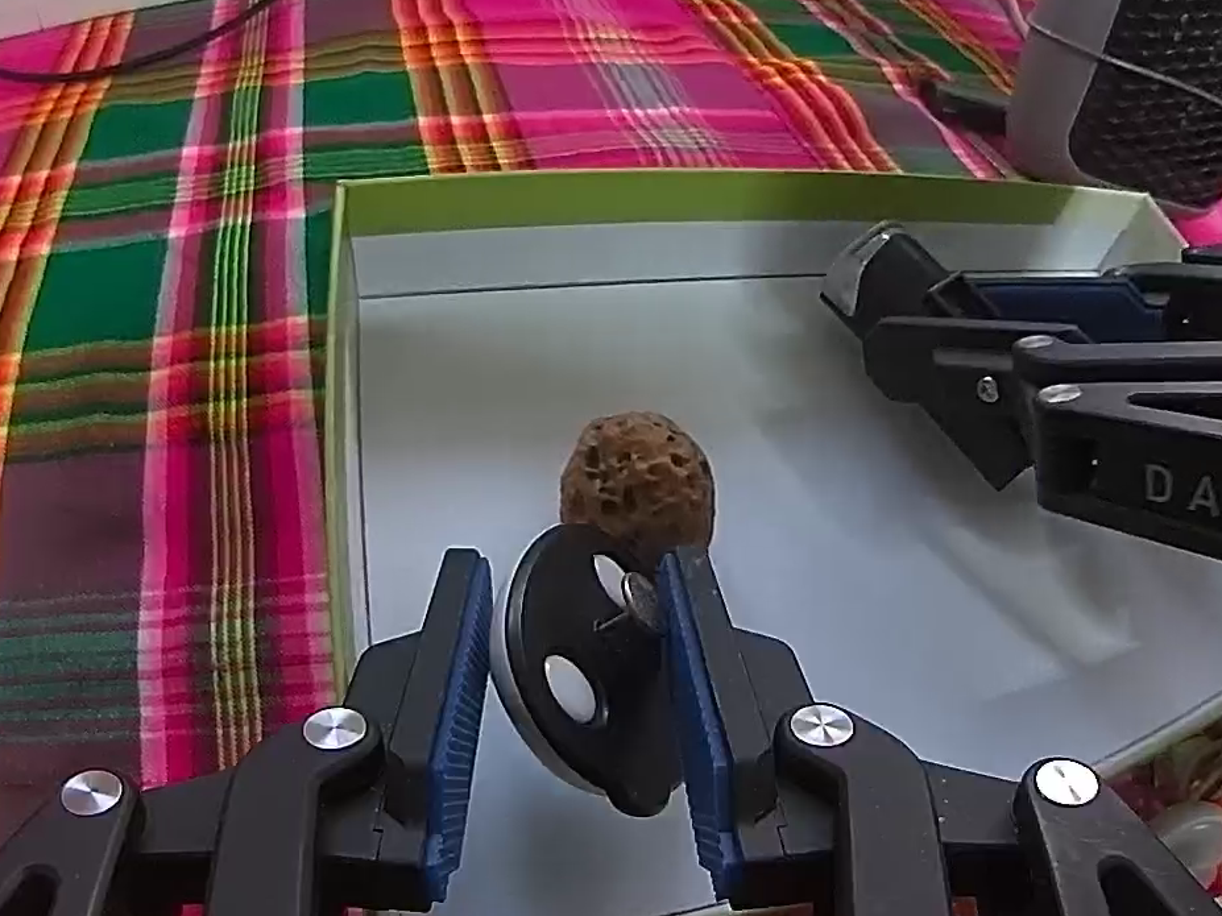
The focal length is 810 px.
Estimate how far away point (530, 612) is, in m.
0.105
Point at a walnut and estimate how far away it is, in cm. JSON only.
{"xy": [636, 477], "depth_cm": 13.6}
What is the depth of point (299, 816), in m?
0.064
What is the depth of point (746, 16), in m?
0.327
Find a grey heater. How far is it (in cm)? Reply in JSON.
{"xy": [1163, 30], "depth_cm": 20.6}
